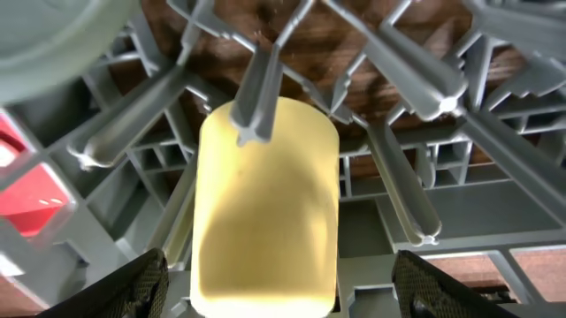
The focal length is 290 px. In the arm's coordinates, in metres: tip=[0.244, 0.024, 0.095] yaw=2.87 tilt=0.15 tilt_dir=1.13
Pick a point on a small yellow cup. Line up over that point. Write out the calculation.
Small yellow cup: at (264, 220)
Going straight down, the gripper lands at: (280, 236)
Offset right in the image ≈ -0.006 m
Offset up in the image ≈ 0.003 m
Image right, in the arm's axes = (cos(yaw), sin(yaw)) = (cos(2.87), sin(2.87)) = (-0.963, 0.268)
Image up, in the arm's axes = (-sin(yaw), cos(yaw)) = (-0.268, -0.963)
Move = offset right · image right + offset up · image up = -0.006 · (-0.963, 0.268) + 0.003 · (-0.268, -0.963) = (0.005, -0.004) m
Goal = tip + move = (0.244, 0.024) + (0.005, -0.004) = (0.249, 0.020) m
Length of the move = √(0.005² + (-0.004)²) = 0.006 m
Already lined up (within 0.02 m)? 0.006 < 0.02, so yes
